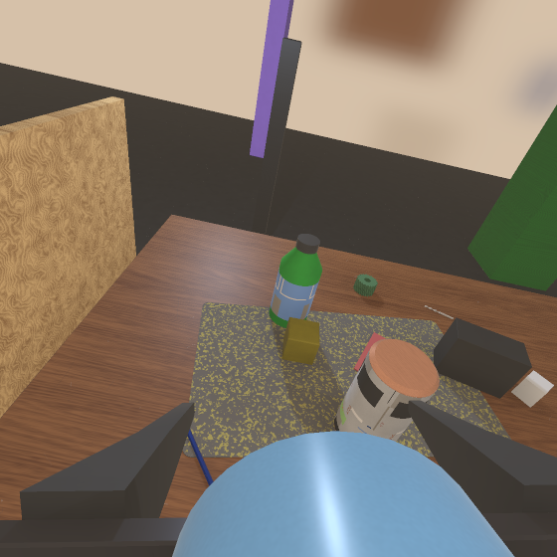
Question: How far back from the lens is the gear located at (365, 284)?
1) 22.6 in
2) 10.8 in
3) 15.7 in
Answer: 1) 22.6 in

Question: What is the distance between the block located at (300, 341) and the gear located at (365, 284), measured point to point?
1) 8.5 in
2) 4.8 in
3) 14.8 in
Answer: 1) 8.5 in

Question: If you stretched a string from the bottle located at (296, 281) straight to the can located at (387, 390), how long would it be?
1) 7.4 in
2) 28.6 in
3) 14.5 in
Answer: 1) 7.4 in

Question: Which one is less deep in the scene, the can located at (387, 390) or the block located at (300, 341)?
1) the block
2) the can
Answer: 2) the can

